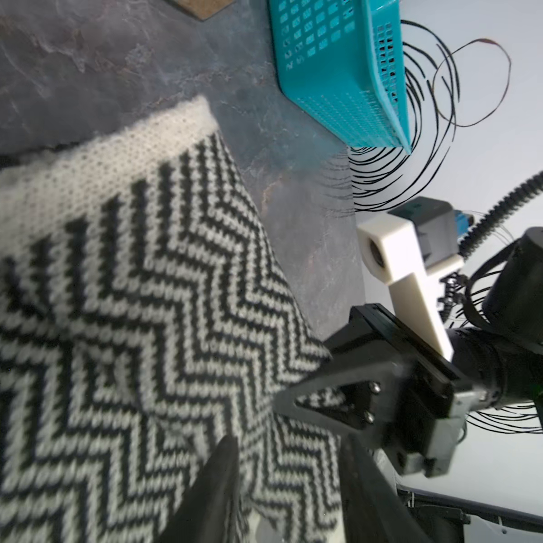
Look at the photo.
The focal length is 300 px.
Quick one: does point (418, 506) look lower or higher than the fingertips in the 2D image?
Lower.
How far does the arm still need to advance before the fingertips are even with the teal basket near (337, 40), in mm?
Roughly 261 mm.
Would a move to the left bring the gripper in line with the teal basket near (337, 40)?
No.
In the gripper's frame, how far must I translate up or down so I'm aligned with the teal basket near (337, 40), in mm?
Up 139 mm.
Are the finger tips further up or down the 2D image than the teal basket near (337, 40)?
Down.
